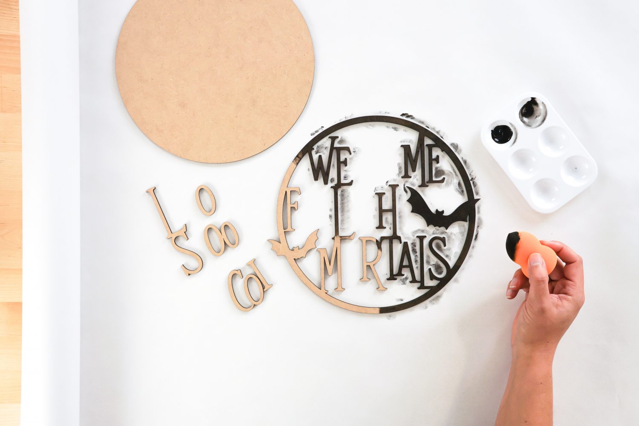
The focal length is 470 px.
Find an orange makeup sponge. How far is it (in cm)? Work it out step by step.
Position in the image: (527, 248)
Edge pixels: (506, 240), (556, 262)
Apparent span = sqrt((556 - 506)^2 + (262 - 240)^2) = 55 px
Real span ≈ 5.6 cm
Depth = focal length * real span / apparent span = 470 * 5.6 / 55 = 47.9 cm
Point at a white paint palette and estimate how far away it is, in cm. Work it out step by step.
Position in the image: (539, 152)
Edge pixels: (504, 108), (573, 197)
Apparent span = sqrt((573 - 504)^2 + (197 - 108)^2) = 113 px
Real span ≈ 12.6 cm
Depth = focal length * real span / apparent span = 470 * 12.6 / 113 = 52.4 cm
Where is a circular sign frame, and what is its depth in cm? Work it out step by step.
Position in the image: (466, 188)
Edge pixels: (364, 313), (395, 117)
Apparent span = sqrt((395 - 364)^2 + (313 - 117)^2) = 198 px
Real span ≈ 22.6 cm
Depth = focal length * real span / apparent span = 470 * 22.6 / 198 = 53.6 cm
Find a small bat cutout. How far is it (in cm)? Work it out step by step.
Position in the image: (439, 214)
Edge pixels: (410, 205), (467, 216)
Apparent span = sqrt((467 - 410)^2 + (216 - 205)^2) = 58 px
Real span ≈ 6.7 cm
Depth = focal length * real span / apparent span = 470 * 6.7 / 58 = 54.3 cm
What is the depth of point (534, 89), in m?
0.541
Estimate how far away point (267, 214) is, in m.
0.553
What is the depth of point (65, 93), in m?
0.551
